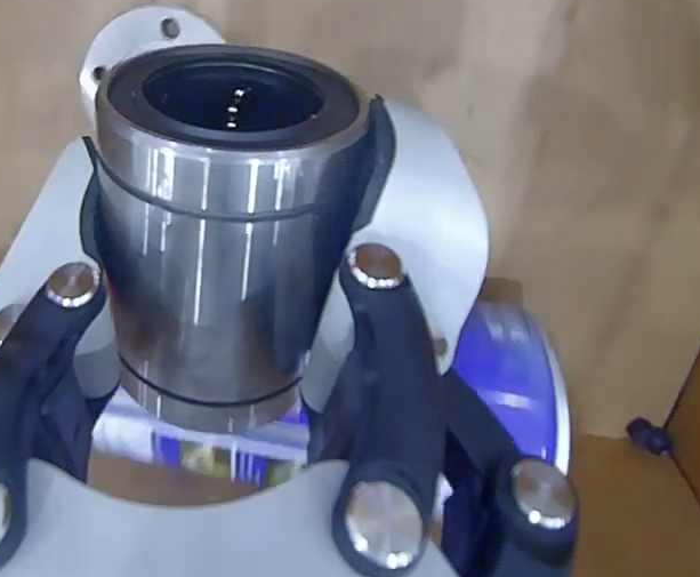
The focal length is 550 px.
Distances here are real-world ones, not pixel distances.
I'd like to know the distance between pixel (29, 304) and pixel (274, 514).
49 millimetres
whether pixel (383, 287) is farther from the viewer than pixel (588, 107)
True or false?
false
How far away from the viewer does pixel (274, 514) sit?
66 millimetres
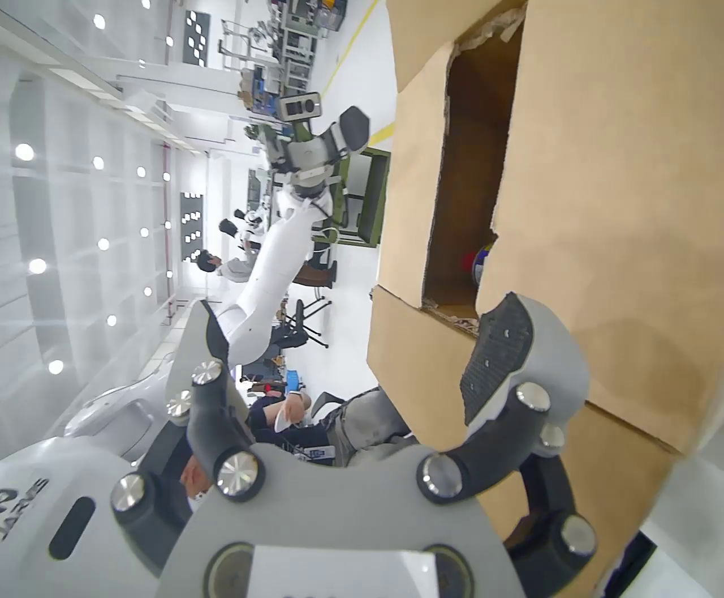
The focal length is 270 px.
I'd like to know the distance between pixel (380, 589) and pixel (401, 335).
263 millimetres
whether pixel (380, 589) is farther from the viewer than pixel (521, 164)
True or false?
false
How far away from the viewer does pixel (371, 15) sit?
2536 millimetres
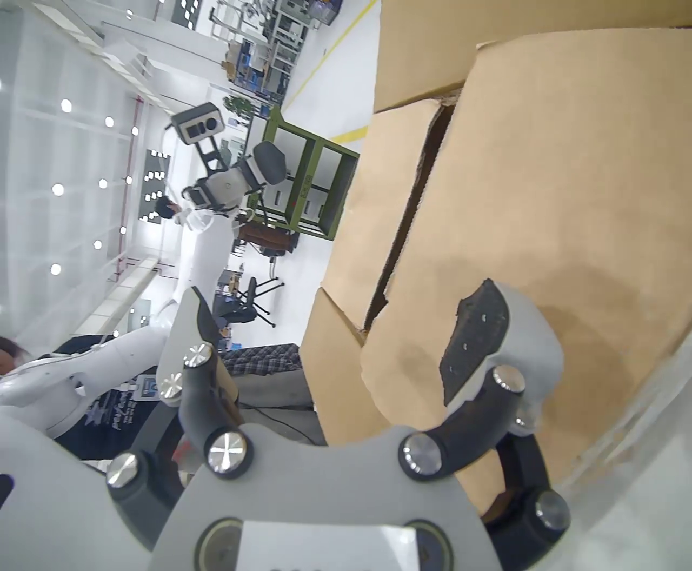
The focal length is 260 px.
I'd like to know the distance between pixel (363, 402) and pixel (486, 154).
219 millimetres
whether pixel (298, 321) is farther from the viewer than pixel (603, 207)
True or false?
true
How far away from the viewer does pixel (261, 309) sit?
3715 millimetres
